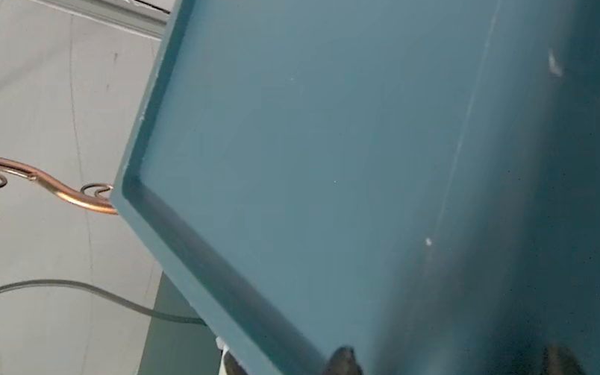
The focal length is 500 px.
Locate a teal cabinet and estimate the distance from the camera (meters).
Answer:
[369,3], 0.124 meters

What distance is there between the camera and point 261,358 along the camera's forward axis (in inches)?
5.05

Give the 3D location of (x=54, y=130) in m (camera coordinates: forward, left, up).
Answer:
(0.724, 0.290, 0.075)

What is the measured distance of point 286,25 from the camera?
0.155 m

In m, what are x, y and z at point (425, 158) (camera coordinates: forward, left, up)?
(0.101, -0.026, 0.006)

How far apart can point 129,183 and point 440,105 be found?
0.148 metres

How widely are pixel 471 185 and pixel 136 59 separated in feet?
2.406

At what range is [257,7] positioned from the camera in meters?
0.171

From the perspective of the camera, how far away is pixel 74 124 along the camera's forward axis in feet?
2.403

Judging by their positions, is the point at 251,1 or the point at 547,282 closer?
the point at 547,282

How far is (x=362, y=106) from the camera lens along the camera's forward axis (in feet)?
0.395

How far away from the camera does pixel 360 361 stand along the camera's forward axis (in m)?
0.107

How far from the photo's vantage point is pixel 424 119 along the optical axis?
0.339 ft

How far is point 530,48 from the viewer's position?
0.081m

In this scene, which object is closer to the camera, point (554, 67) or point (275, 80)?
point (554, 67)

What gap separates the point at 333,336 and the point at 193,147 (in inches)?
3.71

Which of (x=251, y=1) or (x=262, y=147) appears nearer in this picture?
(x=262, y=147)

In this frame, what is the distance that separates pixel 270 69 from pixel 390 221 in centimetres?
7.1
